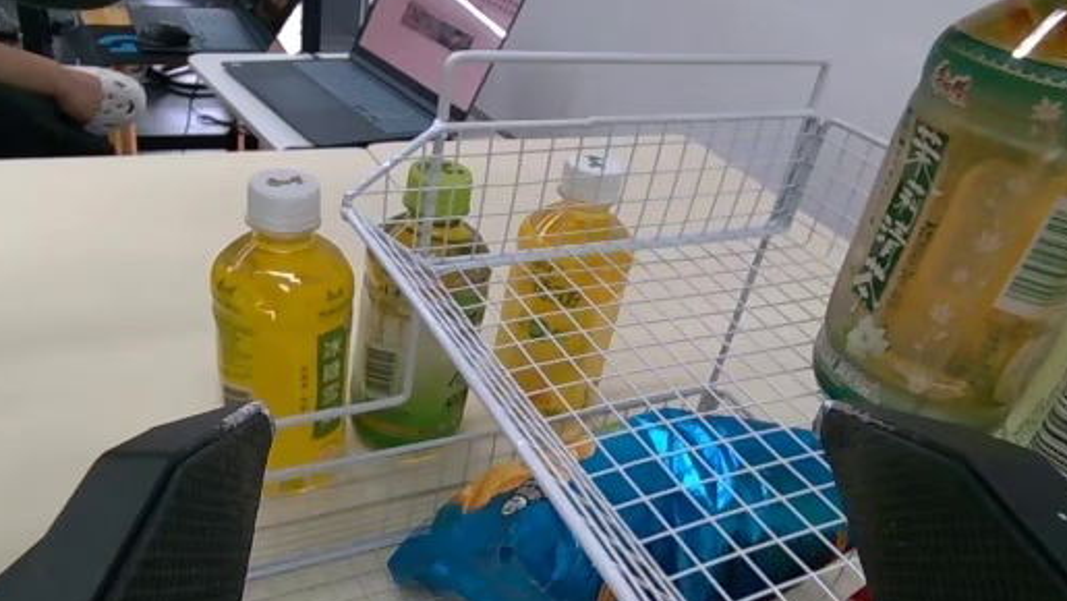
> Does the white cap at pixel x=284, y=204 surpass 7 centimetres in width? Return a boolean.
False
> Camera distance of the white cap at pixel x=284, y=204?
35.1 centimetres.
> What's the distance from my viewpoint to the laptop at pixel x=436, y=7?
It's about 121.7 centimetres away.
